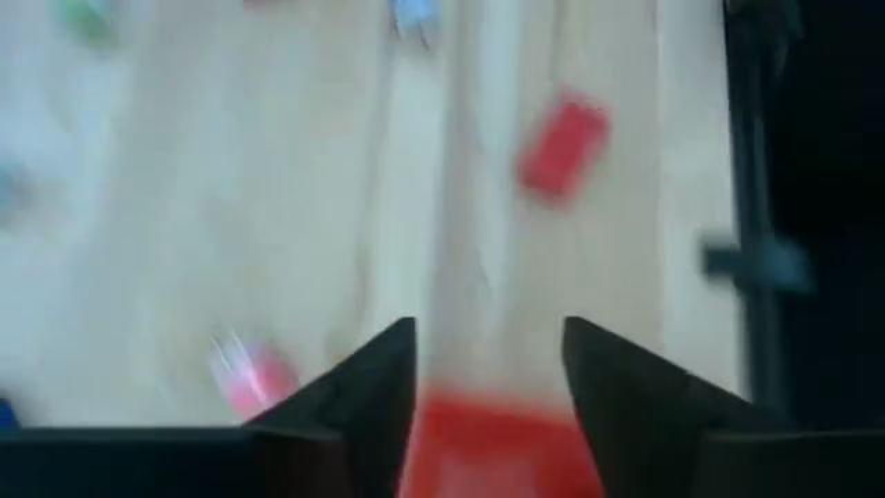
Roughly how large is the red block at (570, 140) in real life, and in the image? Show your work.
Actual size ~ 6.6 cm
Edge pixels: (538, 194), (593, 104)
Apparent size = sqrt((593 - 538)**2 + (194 - 104)**2) = 105 px
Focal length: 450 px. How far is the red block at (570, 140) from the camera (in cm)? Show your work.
Depth = focal length * actual size / apparent size = 450 * 6.6 / 105 = 28.3 cm
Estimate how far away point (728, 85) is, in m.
0.281
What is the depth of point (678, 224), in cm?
26.5
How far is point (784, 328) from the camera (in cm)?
24.8
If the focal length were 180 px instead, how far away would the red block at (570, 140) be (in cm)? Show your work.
Depth = focal length * actual size / apparent size = 180 * 6.6 / 105 = 11.3 cm
